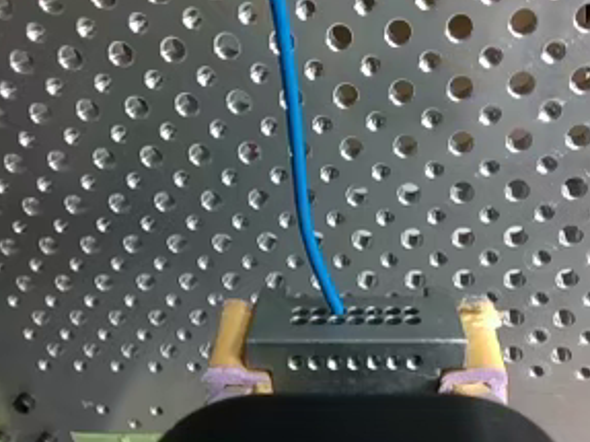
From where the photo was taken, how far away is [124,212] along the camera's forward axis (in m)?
0.266

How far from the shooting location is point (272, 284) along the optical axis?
272 millimetres

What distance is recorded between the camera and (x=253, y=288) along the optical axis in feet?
0.894

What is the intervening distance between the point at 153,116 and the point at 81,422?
7.42 inches

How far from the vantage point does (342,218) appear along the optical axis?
248 millimetres

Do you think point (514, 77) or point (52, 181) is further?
point (52, 181)

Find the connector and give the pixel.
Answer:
[354,327]

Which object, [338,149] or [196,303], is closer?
[338,149]

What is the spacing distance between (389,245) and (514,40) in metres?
0.091

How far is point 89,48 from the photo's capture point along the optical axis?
0.233 m

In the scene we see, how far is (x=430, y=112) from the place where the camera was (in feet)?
0.719

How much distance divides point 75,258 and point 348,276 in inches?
4.80

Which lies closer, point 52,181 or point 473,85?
point 473,85

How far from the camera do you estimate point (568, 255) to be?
23.3cm

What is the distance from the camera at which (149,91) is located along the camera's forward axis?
236 millimetres

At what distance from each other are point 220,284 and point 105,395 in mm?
103

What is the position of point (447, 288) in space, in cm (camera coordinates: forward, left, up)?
(25.3, -6.3, -2.8)

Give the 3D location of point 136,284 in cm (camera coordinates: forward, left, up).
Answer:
(28.5, 7.0, -2.9)
